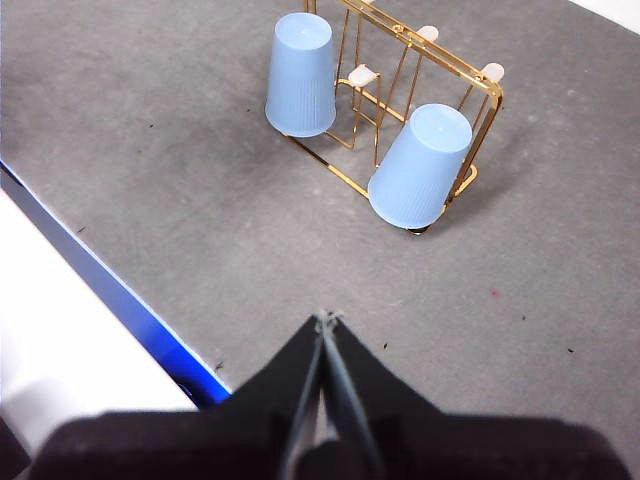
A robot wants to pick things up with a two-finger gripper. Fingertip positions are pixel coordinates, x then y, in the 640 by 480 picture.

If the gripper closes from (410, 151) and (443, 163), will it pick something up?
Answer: No

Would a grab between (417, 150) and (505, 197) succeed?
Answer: No

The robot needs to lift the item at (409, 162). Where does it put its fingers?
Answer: [[382, 142], [471, 173]]

